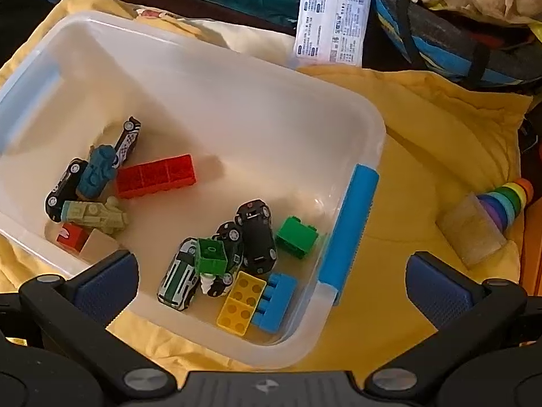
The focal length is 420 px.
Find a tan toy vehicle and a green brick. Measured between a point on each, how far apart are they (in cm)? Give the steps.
Tan toy vehicle: pixel (97, 214), depth ~ 35.7 cm
Green brick: pixel (297, 236), depth ~ 35.1 cm
Difference in the image plane ~ 18.0 cm
Depth difference = 35.7 - 35.1 = 0.6 cm
Distance = sqrt(difference in the image plane**2 + depth difference**2) = sqrt(18.0**2 + 0.6**2) = 18.0 cm
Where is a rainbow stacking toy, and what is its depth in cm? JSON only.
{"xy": [509, 204], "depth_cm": 36.7}
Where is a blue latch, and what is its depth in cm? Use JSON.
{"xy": [350, 229], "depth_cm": 23.4}
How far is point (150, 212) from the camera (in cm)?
38.1
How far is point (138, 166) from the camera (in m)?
0.377
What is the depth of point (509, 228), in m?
0.373
